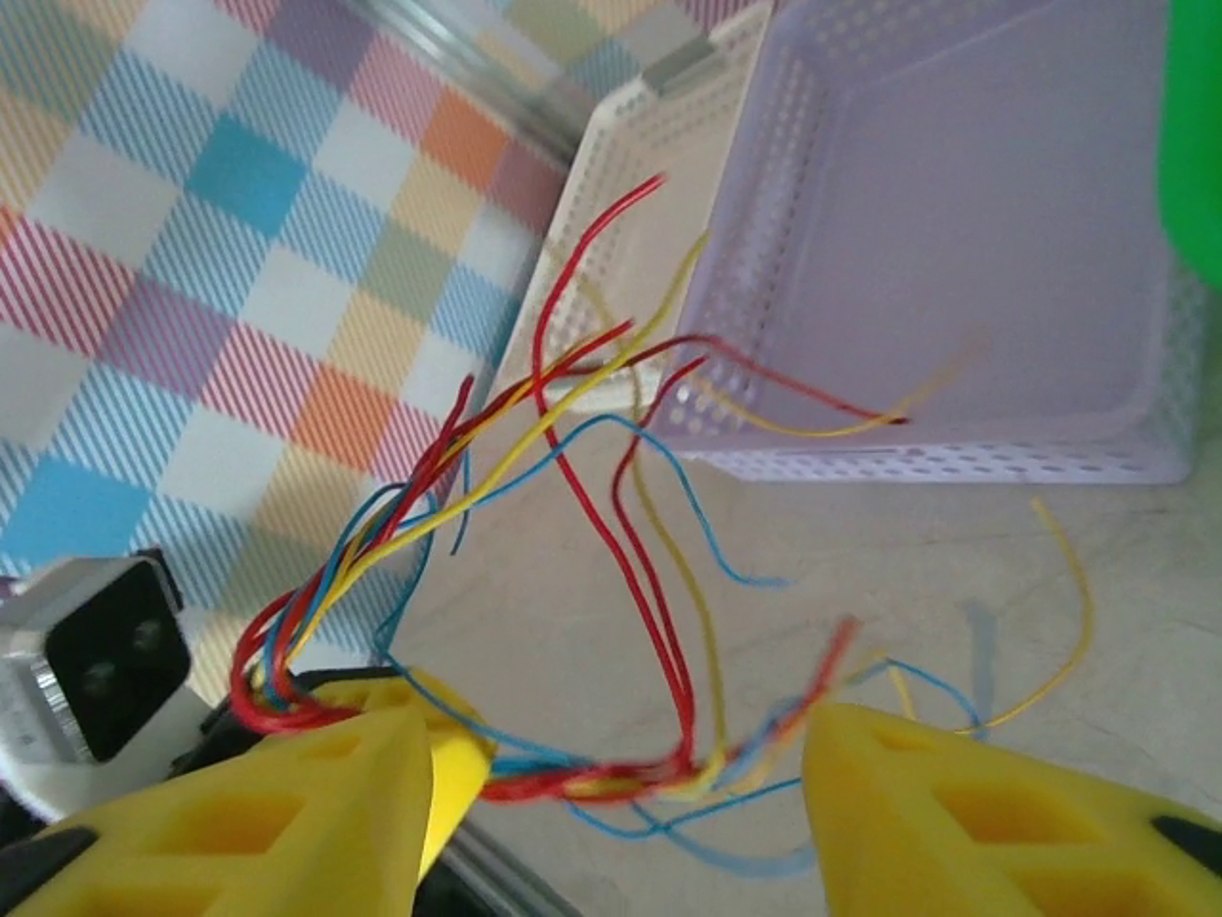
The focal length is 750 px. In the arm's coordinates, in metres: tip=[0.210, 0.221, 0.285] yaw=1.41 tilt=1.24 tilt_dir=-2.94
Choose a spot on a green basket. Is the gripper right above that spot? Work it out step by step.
Green basket: pixel (1190, 172)
Spot straight below the gripper: (1208, 907)
Error right in the image: about 0.100 m (measured parallel to the ground, though from here the point appears left of the landing spot)
Error up in the image: about 0.201 m
Image right, in the arm's axes = (cos(yaw), sin(yaw)) = (cos(1.41), sin(1.41)) = (0.160, 0.987)
Image up, in the arm's axes = (-sin(yaw), cos(yaw)) = (-0.987, 0.160)
Move = error right * image right + error up * image up = 0.100 * (0.160, 0.987) + 0.201 * (-0.987, 0.160) = (-0.182, 0.131) m
Goal = tip + move = (0.210, 0.221) + (-0.182, 0.131) = (0.028, 0.352) m
Distance to move = sqrt((-0.182)^2 + 0.131^2) = 0.224 m
Lined up (within 0.02 m)? 0.224 >= 0.02, so no
